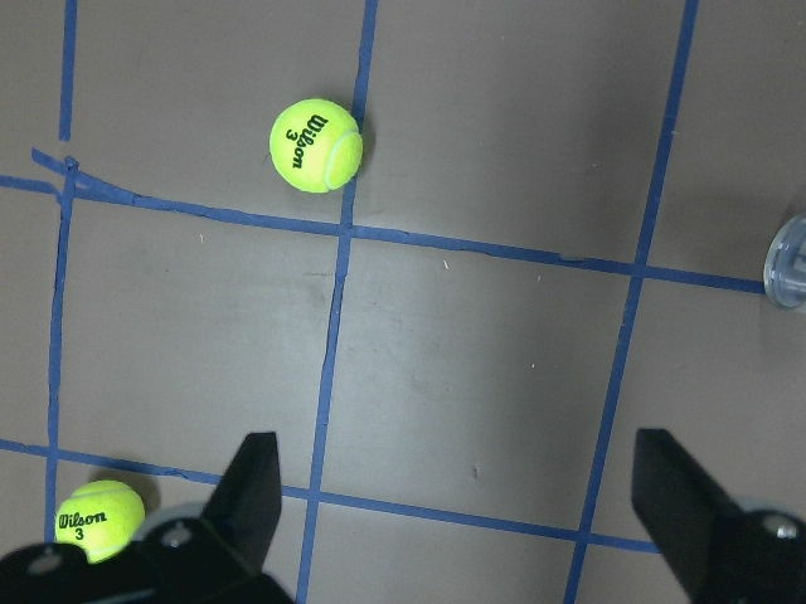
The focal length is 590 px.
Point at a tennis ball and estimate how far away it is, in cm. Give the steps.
Pixel: (315, 139)
Opposite edges: (316, 98), (316, 191)
Span in the image = 191 - 98 = 93 px
Actual span ≈ 6.5 cm
Depth = focal length · actual span / span in the image = 590 · 6.5 / 93 = 41.2 cm
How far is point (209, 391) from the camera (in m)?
0.51
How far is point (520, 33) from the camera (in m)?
0.45
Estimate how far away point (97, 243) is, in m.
0.49
